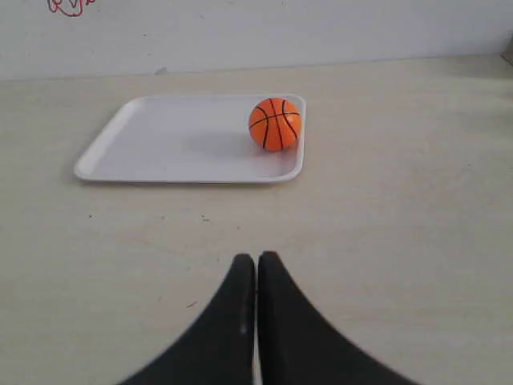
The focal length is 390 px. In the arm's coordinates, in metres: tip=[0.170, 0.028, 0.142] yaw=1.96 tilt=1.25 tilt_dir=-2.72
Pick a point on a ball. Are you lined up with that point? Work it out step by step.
Ball: at (276, 124)
Where the gripper would land if lowered straight down: below the image
Gap right in the image: about 0.014 m
Gap up in the image: about 0.292 m
Image right, in the arm's axes = (cos(yaw), sin(yaw)) = (cos(1.96), sin(1.96)) = (-0.379, 0.925)
Image up, in the arm's axes = (-sin(yaw), cos(yaw)) = (-0.925, -0.379)
Move = gap right * image right + gap up * image up = 0.014 * (-0.379, 0.925) + 0.292 * (-0.925, -0.379) = (-0.275, -0.098) m
Target = tip + move = (0.170, 0.028) + (-0.275, -0.098) = (-0.105, -0.070) m
Length of the move = sqrt((-0.275)^2 + (-0.098)^2) = 0.292 m
Lined up (within 0.02 m)? 0.292 >= 0.02, so no
